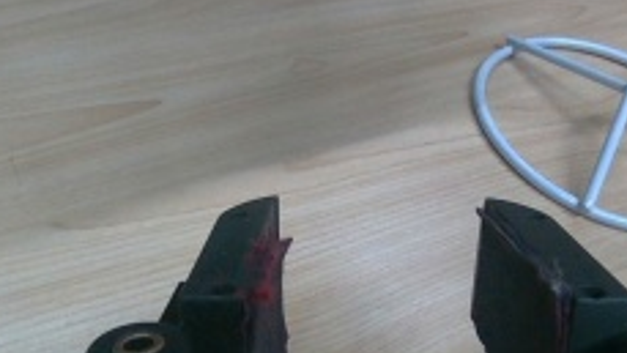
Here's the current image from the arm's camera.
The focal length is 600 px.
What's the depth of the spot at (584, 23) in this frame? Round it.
37 cm.
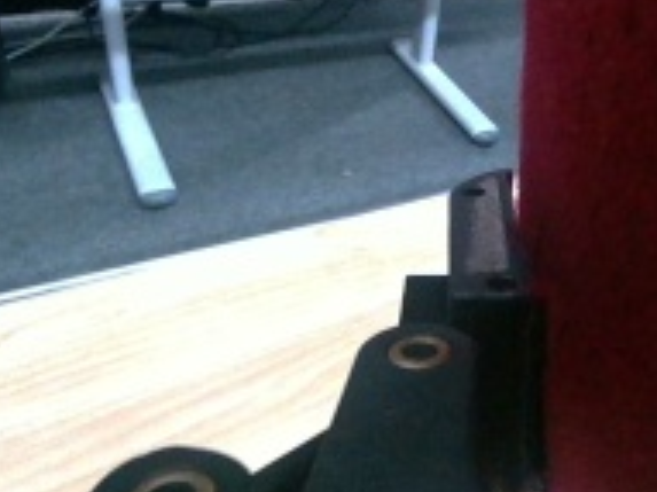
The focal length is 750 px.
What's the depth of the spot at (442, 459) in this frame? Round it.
6 cm.
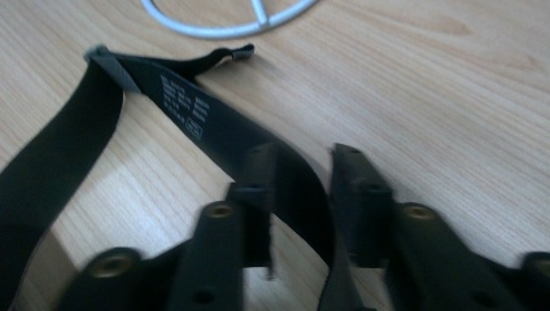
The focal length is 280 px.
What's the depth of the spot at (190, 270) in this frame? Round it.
5 cm.
